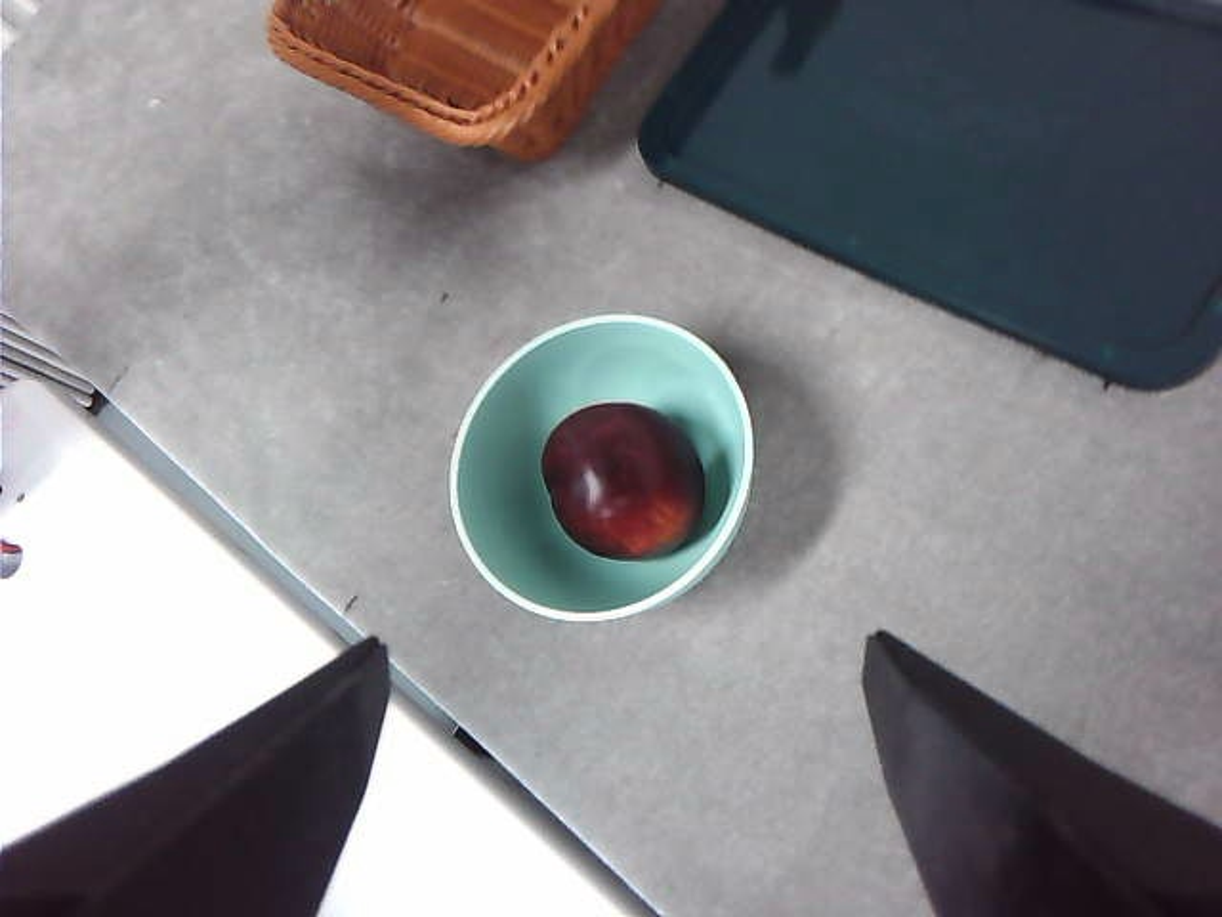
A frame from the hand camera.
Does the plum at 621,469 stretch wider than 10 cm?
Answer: no
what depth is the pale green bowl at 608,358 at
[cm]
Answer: Approximately 35.8 cm.
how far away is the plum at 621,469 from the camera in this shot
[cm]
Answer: It's about 30.9 cm away.
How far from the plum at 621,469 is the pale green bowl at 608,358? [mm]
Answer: Around 67 mm, point to point.
